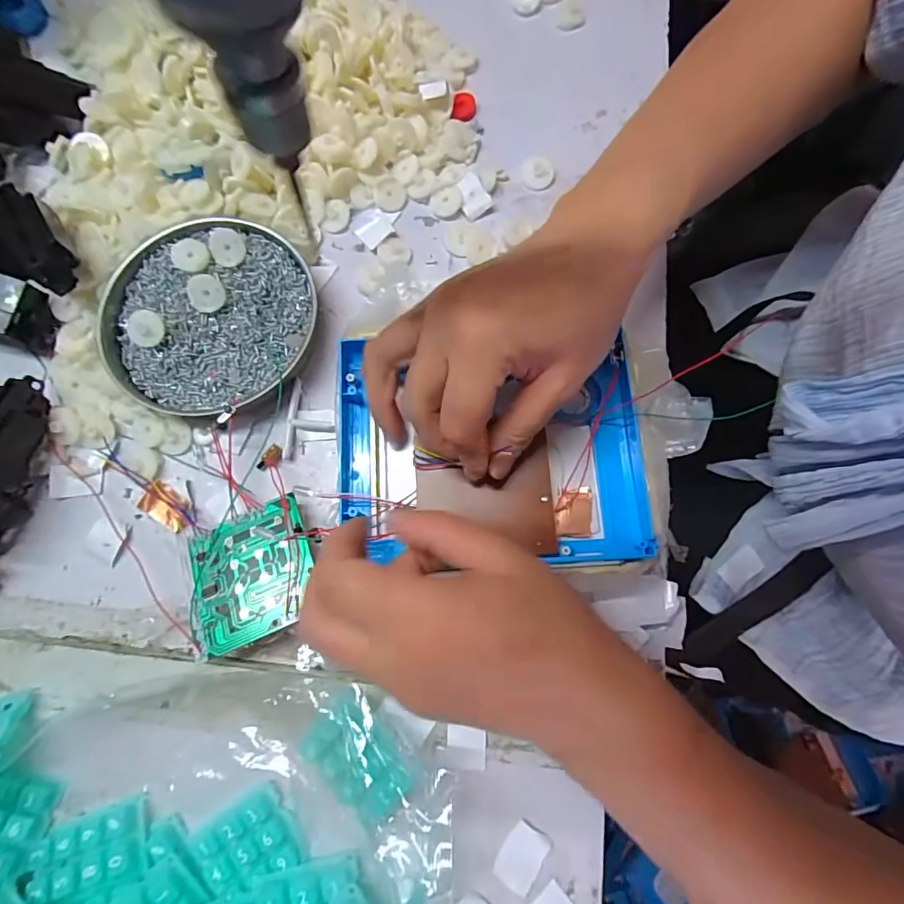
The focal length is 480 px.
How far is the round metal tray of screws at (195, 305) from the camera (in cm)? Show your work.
Edges: (99, 318), (318, 318)
Actual size ≈ 14.5 cm
Size in the image = 318 - 99 = 219 px
Distance = focal length × actual size / size in the image = 480 × 14.5 / 219 = 31.8 cm
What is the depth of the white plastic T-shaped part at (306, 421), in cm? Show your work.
Edges: (298, 378), (289, 461)
Actual size ≈ 5.3 cm
Size in the image = √((298 - 289)² + (461 - 378)²) = 83 px
Distance = focal length × actual size / size in the image = 480 × 5.3 / 83 = 30.7 cm
